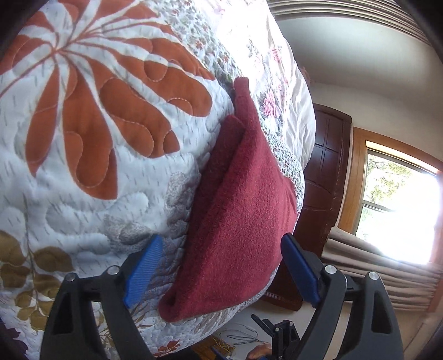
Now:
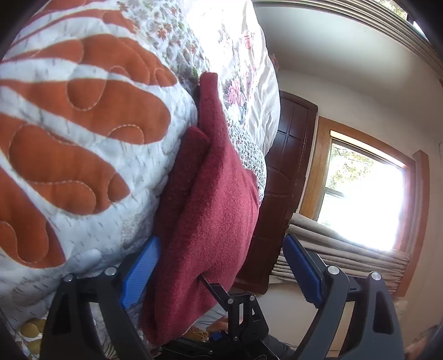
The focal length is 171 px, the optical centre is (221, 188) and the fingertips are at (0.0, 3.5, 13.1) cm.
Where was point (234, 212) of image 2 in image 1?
[269, 197]
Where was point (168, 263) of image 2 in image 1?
[204, 228]
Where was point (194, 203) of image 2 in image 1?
[231, 174]
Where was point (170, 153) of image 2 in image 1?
[212, 132]
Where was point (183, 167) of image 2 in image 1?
[223, 144]
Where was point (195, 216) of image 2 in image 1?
[232, 185]
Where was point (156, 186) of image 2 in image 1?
[200, 157]
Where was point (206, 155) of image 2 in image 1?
[242, 137]
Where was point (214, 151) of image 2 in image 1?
[248, 133]
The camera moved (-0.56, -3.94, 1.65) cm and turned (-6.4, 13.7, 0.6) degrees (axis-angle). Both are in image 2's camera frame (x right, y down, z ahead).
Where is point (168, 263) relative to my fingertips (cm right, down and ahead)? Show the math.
Same point in image 1: (204, 228)
Lens distortion: too large to triangulate
Depth ≈ 11.7 cm
Right of the camera ≈ -4.0 cm
Down from the camera ≈ 5.7 cm
From the fingertips = (right, down, depth) - fingertips = (-4.0, 5.7, 11.7) - (0.0, 3.5, 13.1) = (-4.0, 2.2, -1.4) cm
Between the fingers? maybe
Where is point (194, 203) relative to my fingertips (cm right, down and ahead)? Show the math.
Same point in image 1: (231, 174)
Lens distortion: small
Corrected for the turn = (231, 174) rotated by (6.4, -13.7, -0.6) degrees = (189, 154)
Disparity in y = 154 - 203 = -49 px
Pixels from centre = 154 - 188 = -34 px
Depth = (focal length · move down - pixels from centre · move ahead) / disparity = (171 · (-3.94) - (-34) · 1.65) / (-49) = (-673.74 - (-56.1)) / (-49) = -617.64 / (-49) = 12.6 cm
Right of the camera = (x - centre x) · depth / focal length = (194 - 221) · 12.6 / 171 = -2.0 cm
Down from the camera = (y - centre y) · depth / focal length = (203 - 188) · 12.6 / 171 = 1.1 cm
From the fingertips = (right, down, depth) - fingertips = (-2.0, 1.1, 12.6) - (0.0, 3.5, 13.1) = (-2.0, -2.4, -0.5) cm
Between the fingers? no
